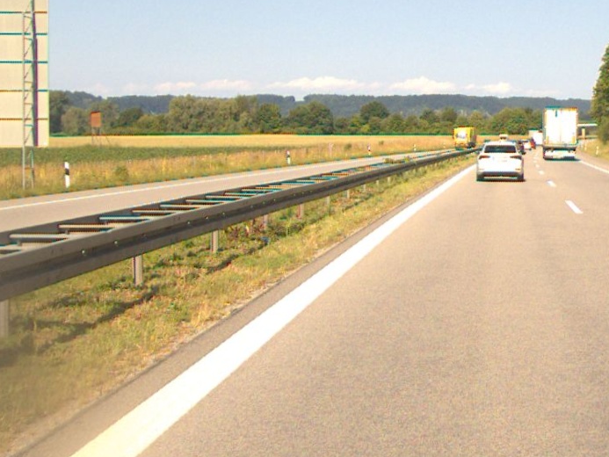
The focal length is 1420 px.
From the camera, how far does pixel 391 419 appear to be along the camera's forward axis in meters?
8.01

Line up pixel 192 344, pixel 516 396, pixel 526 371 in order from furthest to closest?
pixel 192 344 → pixel 526 371 → pixel 516 396

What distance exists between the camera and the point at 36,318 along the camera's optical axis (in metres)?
11.8

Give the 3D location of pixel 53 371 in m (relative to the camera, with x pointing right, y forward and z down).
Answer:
(-1.57, 9.47, 0.86)

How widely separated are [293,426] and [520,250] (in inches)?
486

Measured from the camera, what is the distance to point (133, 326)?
11.7 meters

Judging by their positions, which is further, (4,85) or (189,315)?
(4,85)

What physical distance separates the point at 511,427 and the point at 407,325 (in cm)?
411

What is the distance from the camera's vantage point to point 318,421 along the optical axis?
7935mm

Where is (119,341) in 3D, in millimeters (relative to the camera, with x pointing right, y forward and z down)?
(-1345, 10876, 787)

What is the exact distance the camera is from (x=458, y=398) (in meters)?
8.48

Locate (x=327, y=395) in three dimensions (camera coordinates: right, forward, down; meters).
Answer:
(0.14, 8.70, 0.95)

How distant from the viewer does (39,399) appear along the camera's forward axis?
8.65 metres

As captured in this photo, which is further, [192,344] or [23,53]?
[23,53]

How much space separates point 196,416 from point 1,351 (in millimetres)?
2536

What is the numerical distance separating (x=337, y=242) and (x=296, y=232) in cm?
93

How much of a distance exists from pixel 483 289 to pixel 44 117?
137 feet

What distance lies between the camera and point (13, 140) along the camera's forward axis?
54.7 meters

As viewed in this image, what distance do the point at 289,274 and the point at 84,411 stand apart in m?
8.11

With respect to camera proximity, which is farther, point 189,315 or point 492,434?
point 189,315

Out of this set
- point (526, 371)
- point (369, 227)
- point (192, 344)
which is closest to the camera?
point (526, 371)

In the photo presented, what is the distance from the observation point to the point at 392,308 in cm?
1305

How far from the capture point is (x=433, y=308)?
1309 centimetres
